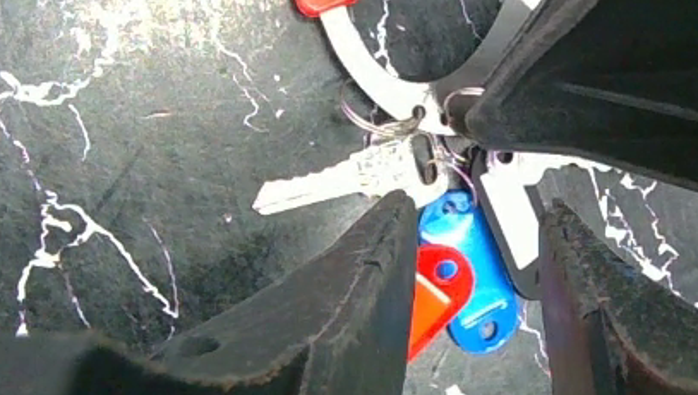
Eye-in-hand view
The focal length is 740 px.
### farther from camera: the surface at (349, 23) or the surface at (534, 72)?
the surface at (349, 23)

### farther from camera: the surface at (613, 346) or the surface at (132, 66)?
the surface at (132, 66)

### farther from camera: the surface at (141, 282) or the surface at (285, 356)?
the surface at (141, 282)

### Depth of the surface at (570, 45) from the viewer?
14.6 cm

### Work out how far the surface at (141, 282) is from the surface at (613, 346).
14.2 cm

### How far apart are the surface at (132, 66) and the surface at (570, 45) in real space, point to point?
10.6 cm

